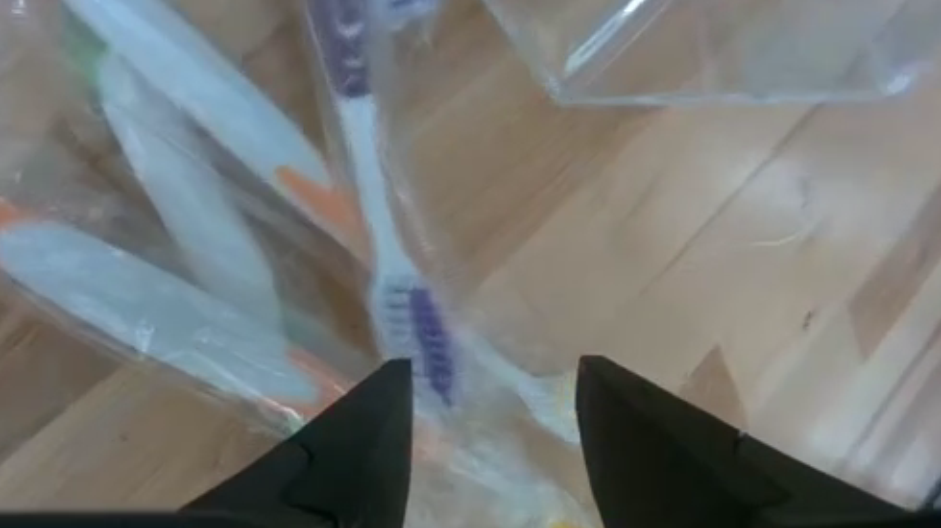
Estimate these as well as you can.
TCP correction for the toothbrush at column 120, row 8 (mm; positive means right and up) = -66, +62
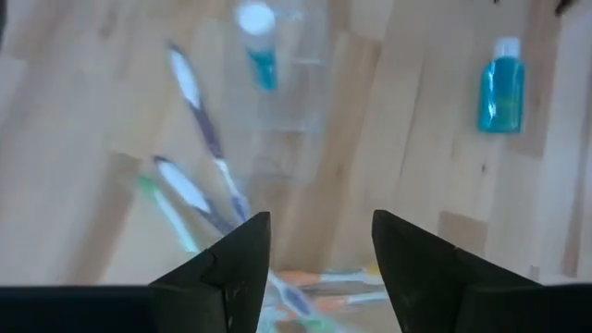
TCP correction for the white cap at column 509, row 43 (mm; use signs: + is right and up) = +206, +74
